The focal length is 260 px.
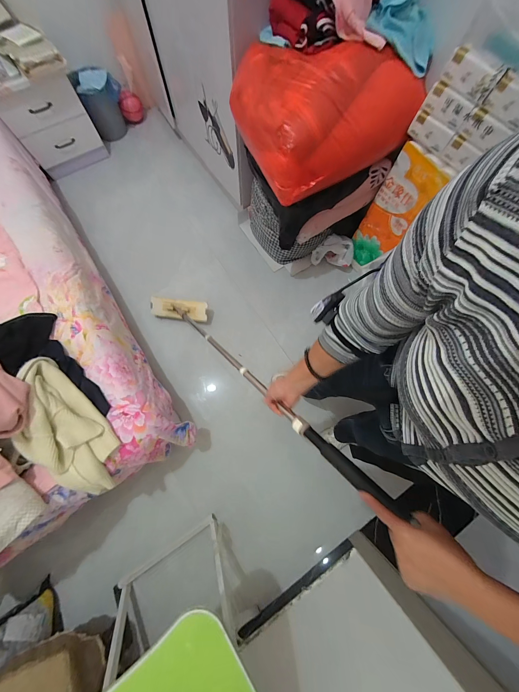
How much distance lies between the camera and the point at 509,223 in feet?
0.57

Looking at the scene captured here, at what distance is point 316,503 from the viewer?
1.26 m

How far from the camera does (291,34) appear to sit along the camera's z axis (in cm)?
79.0

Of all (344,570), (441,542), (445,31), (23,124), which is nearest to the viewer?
(441,542)

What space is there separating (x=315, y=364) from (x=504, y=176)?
38.9 centimetres

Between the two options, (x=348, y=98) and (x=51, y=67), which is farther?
(x=51, y=67)

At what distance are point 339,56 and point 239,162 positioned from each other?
65.4cm

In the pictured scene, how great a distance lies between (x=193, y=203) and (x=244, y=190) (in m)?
0.53

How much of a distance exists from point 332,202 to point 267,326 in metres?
0.68

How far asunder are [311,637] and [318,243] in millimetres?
1675

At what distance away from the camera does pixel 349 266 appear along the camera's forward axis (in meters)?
1.49

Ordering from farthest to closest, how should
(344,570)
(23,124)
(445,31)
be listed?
(23,124)
(344,570)
(445,31)

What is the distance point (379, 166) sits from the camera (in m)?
1.00

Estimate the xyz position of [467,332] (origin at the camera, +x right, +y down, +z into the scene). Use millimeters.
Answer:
(177, -11, 218)

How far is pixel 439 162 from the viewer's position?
88.1 centimetres

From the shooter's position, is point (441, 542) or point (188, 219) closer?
point (441, 542)

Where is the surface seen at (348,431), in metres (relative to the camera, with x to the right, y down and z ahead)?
(0.411, 0.395, 1.183)

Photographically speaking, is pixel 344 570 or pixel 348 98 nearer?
pixel 348 98

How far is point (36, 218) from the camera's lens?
3.630ft

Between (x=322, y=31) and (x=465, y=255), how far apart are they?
1062 millimetres

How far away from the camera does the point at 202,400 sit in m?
1.34

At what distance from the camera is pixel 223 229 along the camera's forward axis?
163.3 cm

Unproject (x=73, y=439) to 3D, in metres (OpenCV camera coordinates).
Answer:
(-0.569, 0.287, 0.785)
